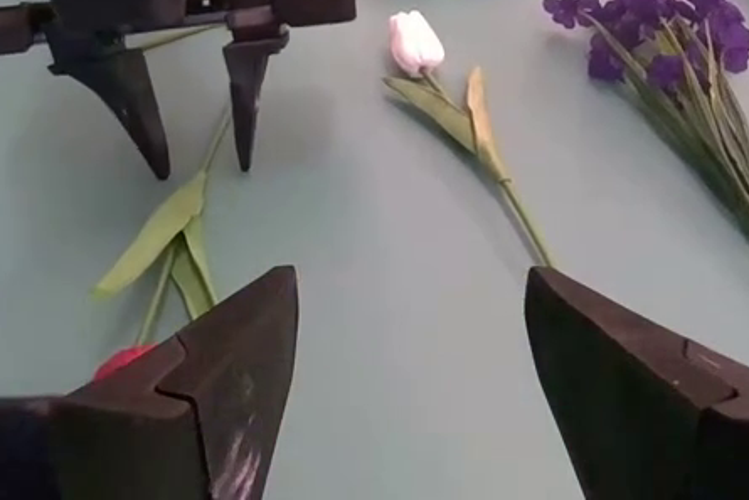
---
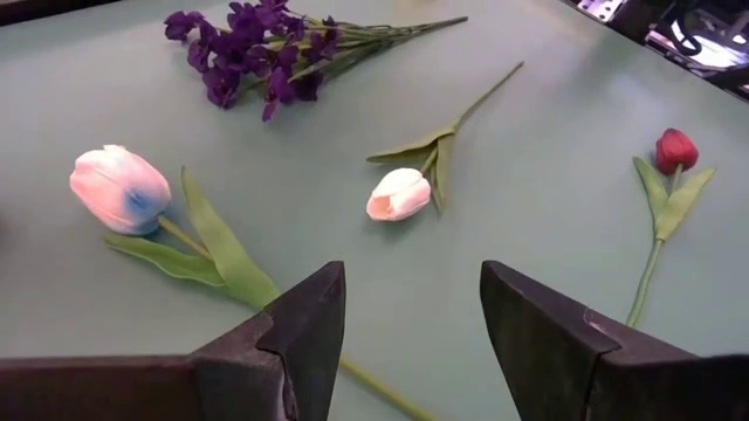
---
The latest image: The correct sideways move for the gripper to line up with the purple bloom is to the left.
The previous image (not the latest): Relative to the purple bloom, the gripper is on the left.
